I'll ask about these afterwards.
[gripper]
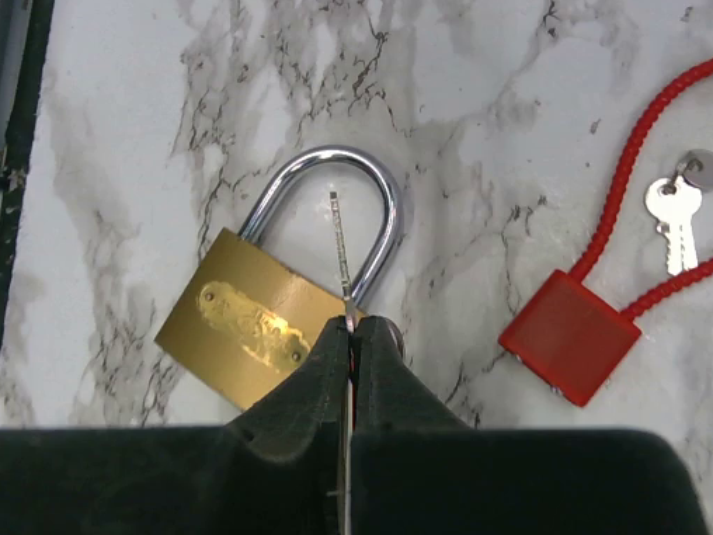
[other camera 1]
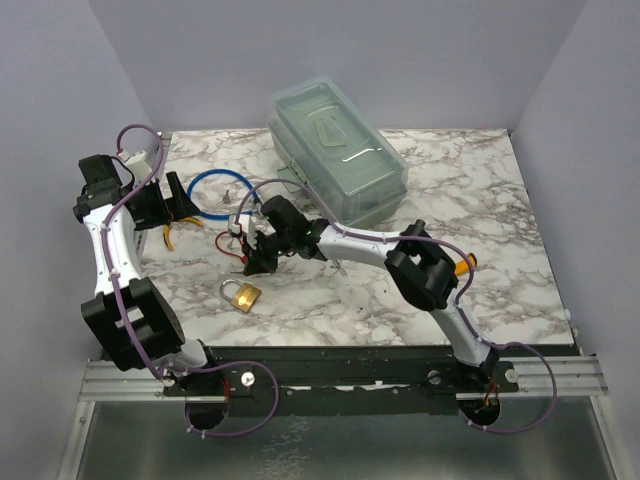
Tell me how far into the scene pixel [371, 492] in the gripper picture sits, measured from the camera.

approx. 32 mm

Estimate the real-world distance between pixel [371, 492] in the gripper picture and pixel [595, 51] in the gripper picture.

approx. 210 mm

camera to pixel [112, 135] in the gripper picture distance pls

approx. 243 mm

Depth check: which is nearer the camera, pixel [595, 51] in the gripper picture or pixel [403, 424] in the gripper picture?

pixel [403, 424] in the gripper picture

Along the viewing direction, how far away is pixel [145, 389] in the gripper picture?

approx. 220 mm

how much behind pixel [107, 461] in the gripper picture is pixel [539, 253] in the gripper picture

approx. 157 mm

